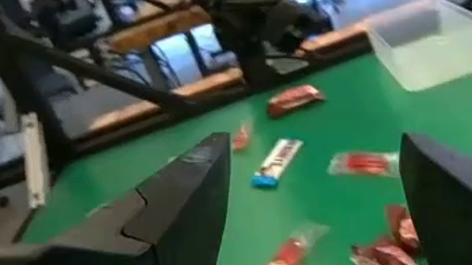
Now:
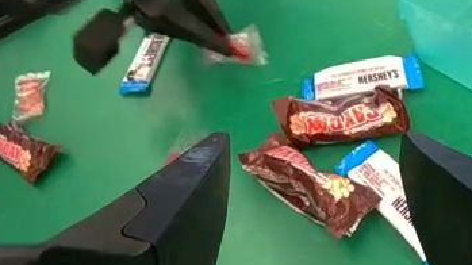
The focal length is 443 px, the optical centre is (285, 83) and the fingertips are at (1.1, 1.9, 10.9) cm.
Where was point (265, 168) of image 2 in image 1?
[373, 260]
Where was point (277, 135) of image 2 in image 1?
[387, 237]
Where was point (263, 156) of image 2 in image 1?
[371, 249]
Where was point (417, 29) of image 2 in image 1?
out of view
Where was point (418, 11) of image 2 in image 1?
out of view
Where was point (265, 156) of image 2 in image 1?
[374, 249]
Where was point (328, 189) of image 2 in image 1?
out of view
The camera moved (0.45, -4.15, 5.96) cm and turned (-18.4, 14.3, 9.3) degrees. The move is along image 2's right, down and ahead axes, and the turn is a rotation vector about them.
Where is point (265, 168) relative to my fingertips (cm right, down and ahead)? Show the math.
Same point in image 1: (373, 260)
Lens distortion: small
With the camera's turn undone = (373, 260) rotated by (18.4, -14.3, -9.3) degrees = (273, 101)
Parallax in y = 101 - 168 = -67 px
Pixels from centre = 101 - 83 = 18 px
Depth = (focal length * move down - pixels from centre * move ahead) / parallax = (443 * (-4.15) - 18 * 5.96) / (-67) = (-1838.45 - 107.28) / (-67) = -1945.73 / (-67) = 29.0 cm
Right of the camera = (x - centre x) * depth / focal length = (265 - 285) * 29.0 / 443 = -1.3 cm
Down from the camera = (y - centre y) * depth / focal length = (168 - 83) * 29.0 / 443 = 5.6 cm
Offset = (right, down, depth) - fingertips = (-1.3, 5.6, 29.0) - (1.1, 1.9, 10.9) = (-2.4, 3.7, 18.1) cm
Between the fingers? no
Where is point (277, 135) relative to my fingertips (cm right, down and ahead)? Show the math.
Same point in image 1: (387, 237)
Lens distortion: small
With the camera's turn undone = (387, 237) rotated by (18.4, -14.3, -9.3) degrees = (282, 79)
Parallax in y = 79 - 135 = -56 px
Pixels from centre = 79 - 83 = -4 px
Depth = (focal length * move down - pixels from centre * move ahead) / parallax = (443 * (-4.15) - (-4) * 5.96) / (-56) = (-1838.45 - (-23.84)) / (-56) = -1814.61 / (-56) = 32.4 cm
Right of the camera = (x - centre x) * depth / focal length = (277 - 285) * 32.4 / 443 = -0.6 cm
Down from the camera = (y - centre y) * depth / focal length = (135 - 83) * 32.4 / 443 = 3.8 cm
Offset = (right, down, depth) - fingertips = (-0.6, 3.8, 32.4) - (1.1, 1.9, 10.9) = (-1.7, 1.9, 21.5) cm
Between the fingers? no
